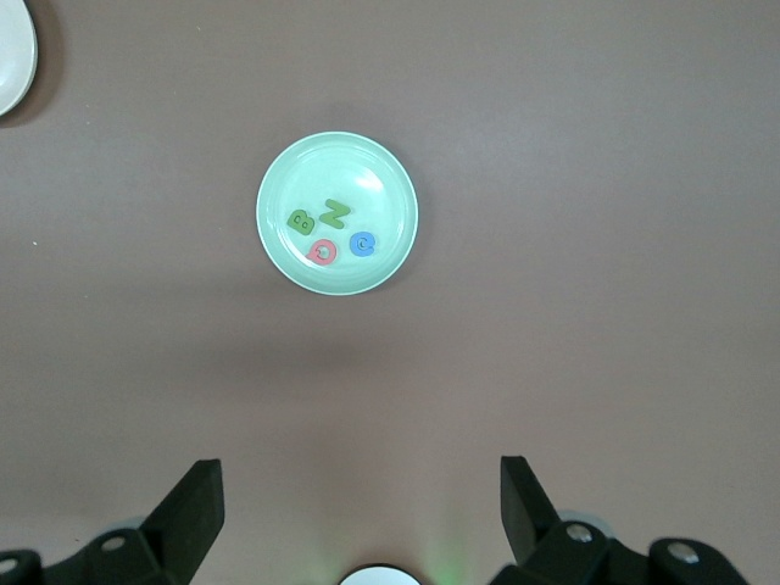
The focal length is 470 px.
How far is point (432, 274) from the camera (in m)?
0.61
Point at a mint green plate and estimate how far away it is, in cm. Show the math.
Location: (336, 201)
Endpoints: (337, 132), (337, 294)
Size in pixels = 294 - 132 = 162 px
Physical size ≈ 19.8 cm
Distance from the camera = focal length × physical size / size in pixels = 470 × 19.8 / 162 = 57.4 cm
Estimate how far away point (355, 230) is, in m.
0.60
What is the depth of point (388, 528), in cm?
68.5
